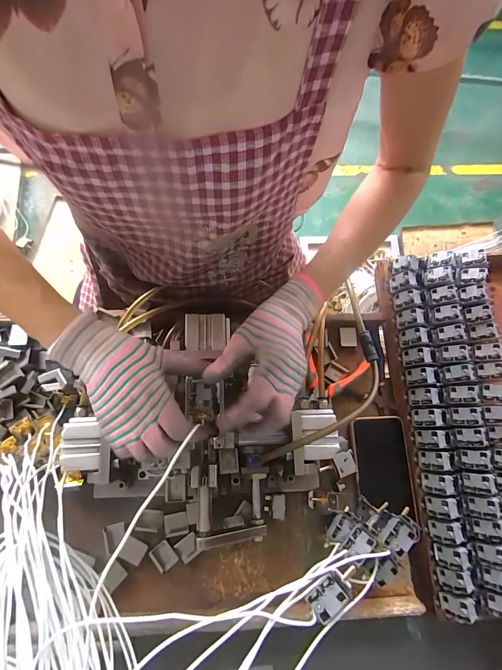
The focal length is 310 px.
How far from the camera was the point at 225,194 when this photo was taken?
0.858 feet

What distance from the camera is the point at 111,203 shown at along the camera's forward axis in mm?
274

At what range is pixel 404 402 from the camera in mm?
440

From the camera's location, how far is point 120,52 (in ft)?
0.621

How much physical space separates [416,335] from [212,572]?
0.419m

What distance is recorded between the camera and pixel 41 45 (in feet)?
0.624

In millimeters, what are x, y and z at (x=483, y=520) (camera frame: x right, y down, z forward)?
(292, 236, 373)

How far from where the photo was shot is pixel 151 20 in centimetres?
18.2

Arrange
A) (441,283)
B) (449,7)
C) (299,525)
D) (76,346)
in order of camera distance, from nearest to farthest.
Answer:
(449,7), (76,346), (299,525), (441,283)

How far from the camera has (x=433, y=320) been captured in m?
0.453

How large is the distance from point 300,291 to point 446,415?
271 mm

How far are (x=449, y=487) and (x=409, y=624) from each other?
8.01 inches

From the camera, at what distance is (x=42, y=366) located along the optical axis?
0.433 metres

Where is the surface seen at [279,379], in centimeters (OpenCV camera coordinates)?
(2.6, 4.4, 28.8)

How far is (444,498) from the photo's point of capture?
0.377 m

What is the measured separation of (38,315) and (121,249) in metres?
0.135

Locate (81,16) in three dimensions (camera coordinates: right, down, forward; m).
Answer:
(-0.090, -0.166, 0.180)

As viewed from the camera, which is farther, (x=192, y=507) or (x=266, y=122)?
(x=192, y=507)

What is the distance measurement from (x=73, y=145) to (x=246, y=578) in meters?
0.486

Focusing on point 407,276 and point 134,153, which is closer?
point 134,153

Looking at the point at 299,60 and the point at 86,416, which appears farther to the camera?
the point at 86,416

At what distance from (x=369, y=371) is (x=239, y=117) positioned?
0.358 meters

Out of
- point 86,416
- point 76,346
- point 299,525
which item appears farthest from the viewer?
point 299,525
